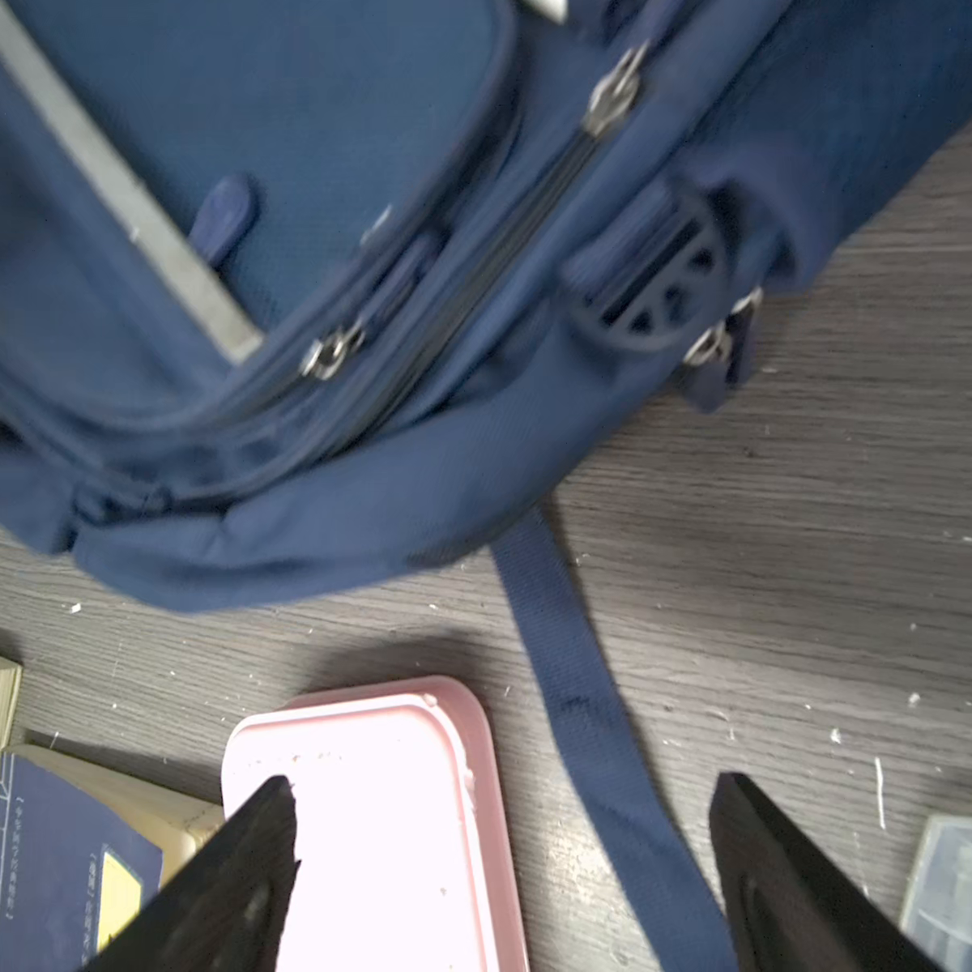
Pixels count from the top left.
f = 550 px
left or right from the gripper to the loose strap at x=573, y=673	right
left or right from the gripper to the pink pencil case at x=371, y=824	left
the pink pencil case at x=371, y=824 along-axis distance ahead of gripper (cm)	3.8
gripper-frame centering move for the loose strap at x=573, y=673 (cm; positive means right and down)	[1.5, 3.6]
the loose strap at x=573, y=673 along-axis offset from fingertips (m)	0.066
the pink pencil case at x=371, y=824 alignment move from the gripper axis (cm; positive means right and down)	[-4.4, 6.4]
